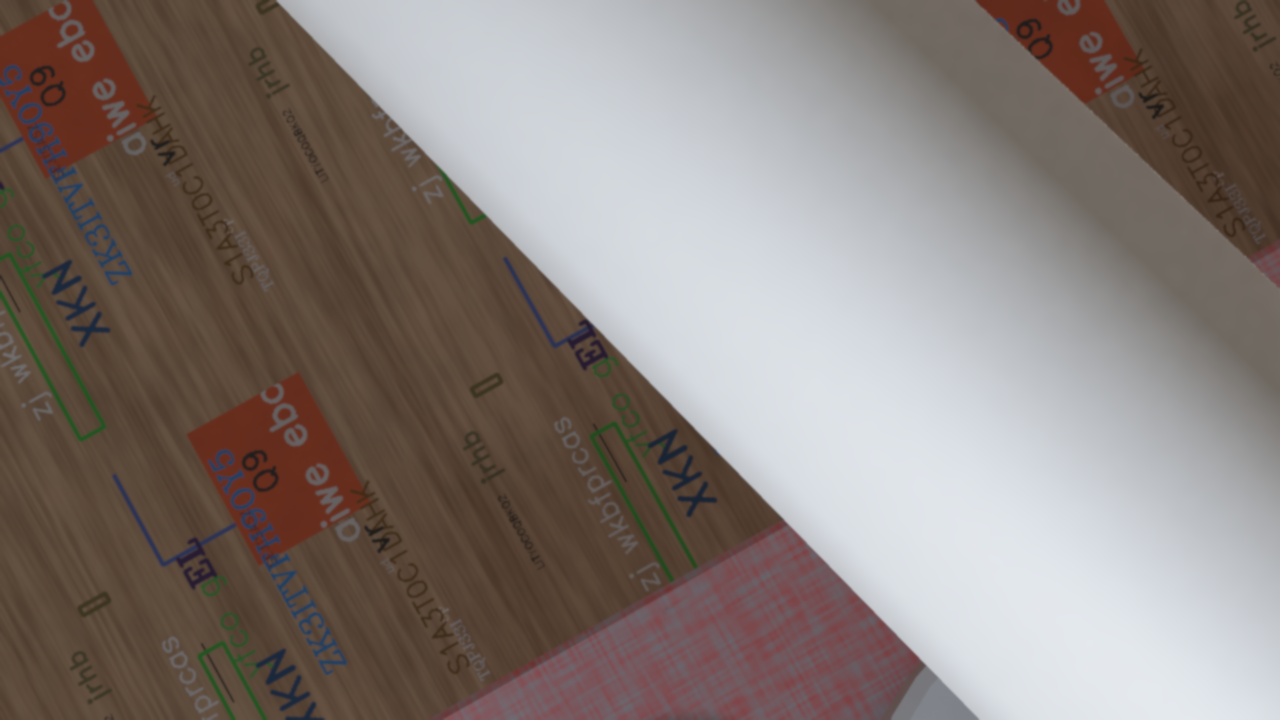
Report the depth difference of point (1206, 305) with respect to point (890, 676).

Just about -402 mm.

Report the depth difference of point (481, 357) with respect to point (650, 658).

Just about 855 mm.

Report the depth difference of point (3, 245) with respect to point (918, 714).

Just about 896 mm.

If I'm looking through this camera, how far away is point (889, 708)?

860 mm or so.

